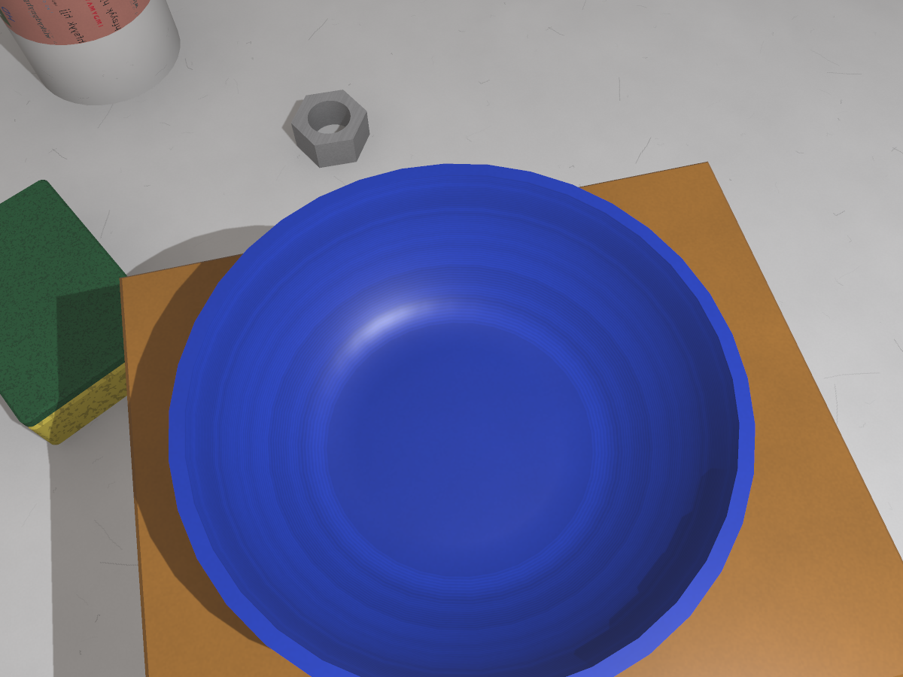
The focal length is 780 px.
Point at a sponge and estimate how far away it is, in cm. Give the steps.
Position in the image: (57, 317)
Edges: (63, 200), (63, 441)
Span in the image = 441 − 200 = 241 px
Actual span ≈ 10.5 cm
Depth = focal length × actual span / span in the image = 780 × 10.5 / 241 = 34.0 cm
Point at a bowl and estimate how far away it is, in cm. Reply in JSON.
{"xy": [461, 431], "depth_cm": 17.7}
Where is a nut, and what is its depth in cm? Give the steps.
Position in the image: (328, 114)
Edges: (294, 134), (368, 123)
Span in the image = √((368 − 294)² + (134 − 123)²) = 75 px
Actual span ≈ 3.6 cm
Depth = focal length × actual span / span in the image = 780 × 3.6 / 75 = 37.4 cm
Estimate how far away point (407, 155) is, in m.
0.390
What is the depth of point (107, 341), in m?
0.312
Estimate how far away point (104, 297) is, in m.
0.320
